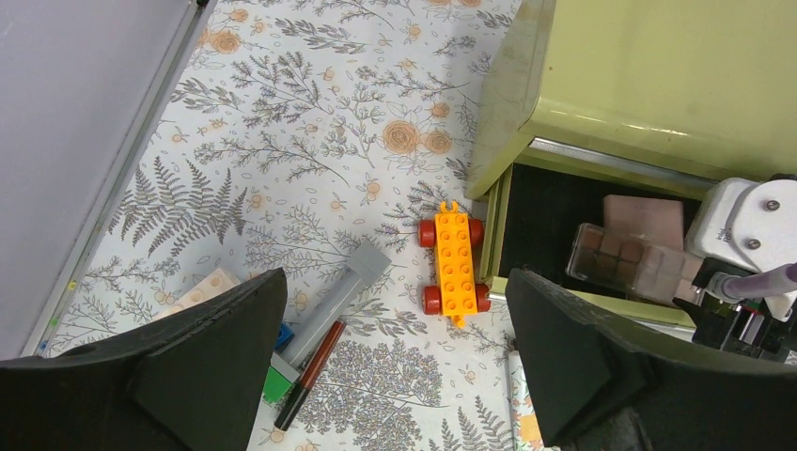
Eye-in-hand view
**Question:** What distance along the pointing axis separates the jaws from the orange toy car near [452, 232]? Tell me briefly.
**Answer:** 0.162 meters or so.

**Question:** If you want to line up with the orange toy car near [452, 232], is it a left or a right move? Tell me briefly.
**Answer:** Easy: right.

